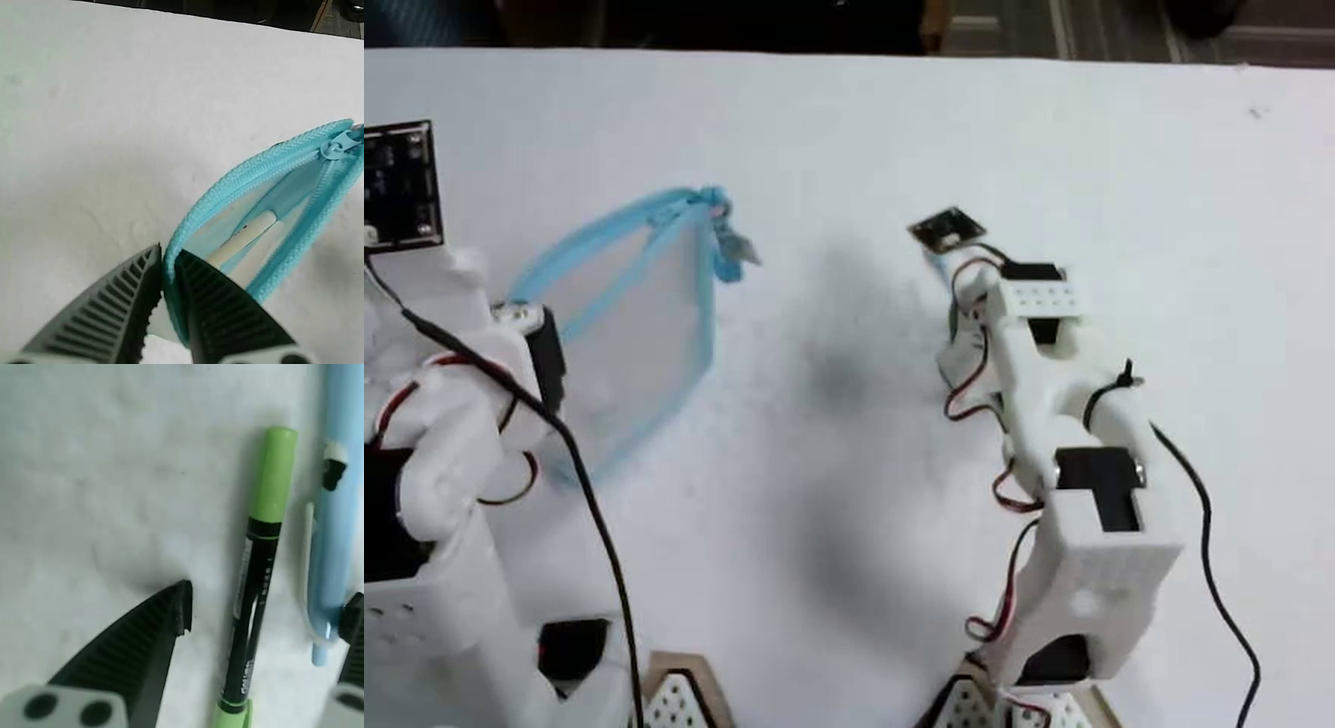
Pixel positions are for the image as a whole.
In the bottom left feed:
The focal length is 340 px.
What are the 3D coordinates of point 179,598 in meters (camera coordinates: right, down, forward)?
(-0.001, 0.018, 0.120)

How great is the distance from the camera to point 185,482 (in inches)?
4.70

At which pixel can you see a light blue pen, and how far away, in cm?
[340, 500], 11.4 cm

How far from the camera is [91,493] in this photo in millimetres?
124

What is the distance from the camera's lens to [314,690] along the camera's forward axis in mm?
155

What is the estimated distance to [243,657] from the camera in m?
0.14

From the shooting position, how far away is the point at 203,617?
143 millimetres

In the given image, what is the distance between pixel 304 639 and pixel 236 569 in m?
0.05

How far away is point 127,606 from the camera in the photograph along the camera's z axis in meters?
0.14

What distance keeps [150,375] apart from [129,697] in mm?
92

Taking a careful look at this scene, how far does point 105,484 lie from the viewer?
0.12 meters

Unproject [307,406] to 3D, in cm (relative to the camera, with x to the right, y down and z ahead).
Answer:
(4.0, -4.5, 10.8)

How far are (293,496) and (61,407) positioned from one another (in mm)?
83

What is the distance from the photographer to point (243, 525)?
0.410ft

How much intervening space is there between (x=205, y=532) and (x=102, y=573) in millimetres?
44
